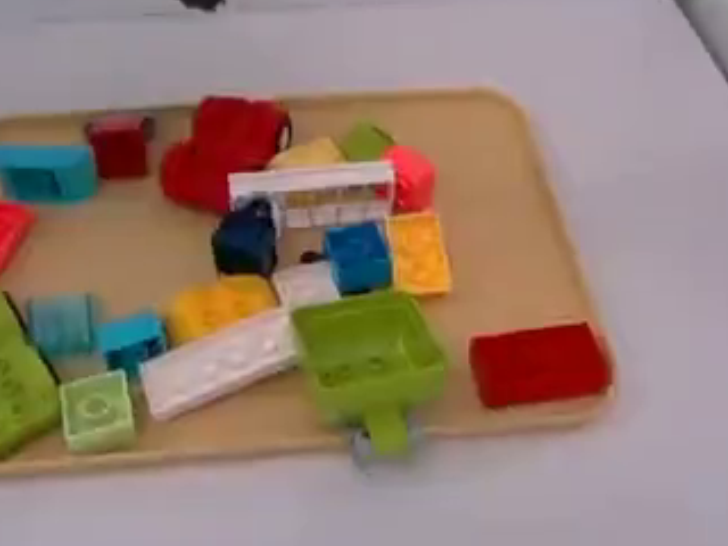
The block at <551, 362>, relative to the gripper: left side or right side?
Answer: right
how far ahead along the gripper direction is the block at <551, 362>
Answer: 0.302 meters
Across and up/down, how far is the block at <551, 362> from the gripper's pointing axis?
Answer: right 0.093 meters, then down 0.204 meters
